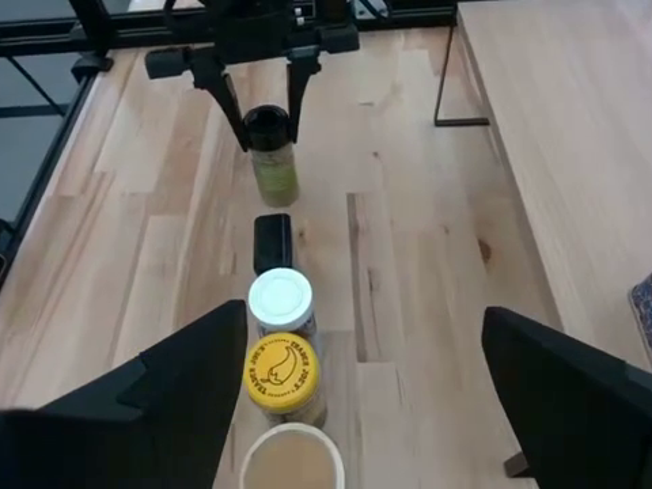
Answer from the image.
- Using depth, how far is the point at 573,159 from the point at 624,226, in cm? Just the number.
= 6
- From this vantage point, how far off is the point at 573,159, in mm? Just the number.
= 310
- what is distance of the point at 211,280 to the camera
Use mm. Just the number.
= 443
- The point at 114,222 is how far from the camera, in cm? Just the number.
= 49
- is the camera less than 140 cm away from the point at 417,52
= Yes.
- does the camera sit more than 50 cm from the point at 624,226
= No.
